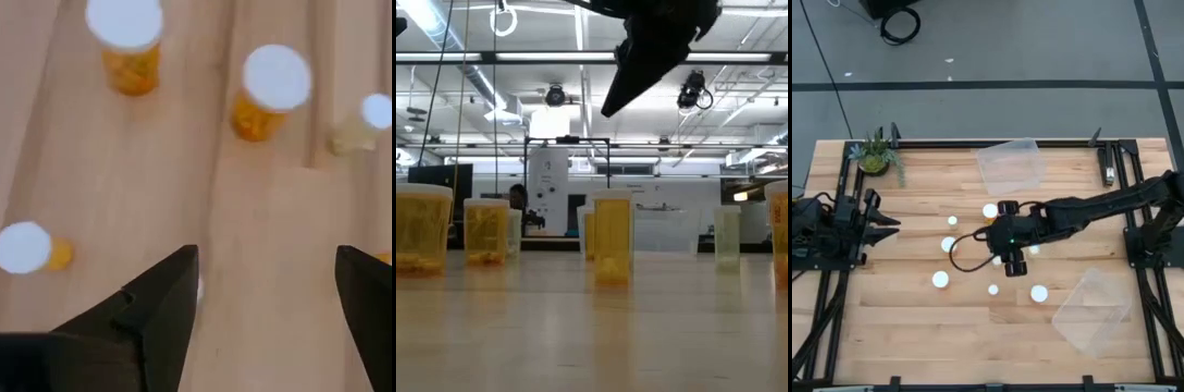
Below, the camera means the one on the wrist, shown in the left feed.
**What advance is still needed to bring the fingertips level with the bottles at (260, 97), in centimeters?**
13.4cm

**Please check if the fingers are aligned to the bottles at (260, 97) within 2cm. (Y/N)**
N

